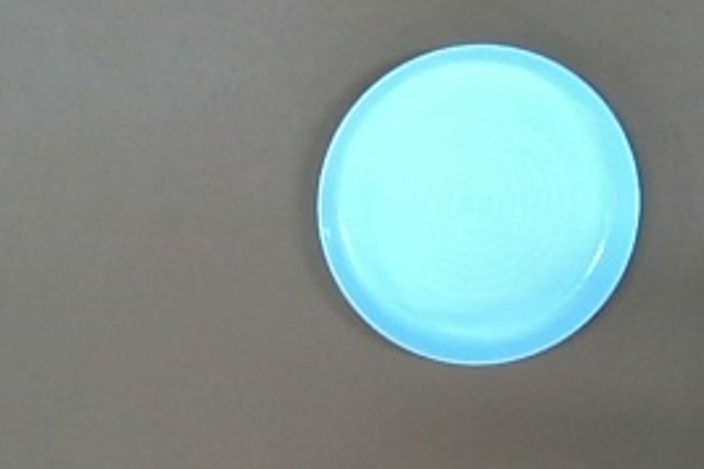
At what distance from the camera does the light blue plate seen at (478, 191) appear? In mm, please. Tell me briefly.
The light blue plate seen at (478, 191) has a depth from the camera of 603 millimetres.
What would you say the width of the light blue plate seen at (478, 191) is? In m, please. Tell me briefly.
The real-world width of the light blue plate seen at (478, 191) is close to 0.183 metres.
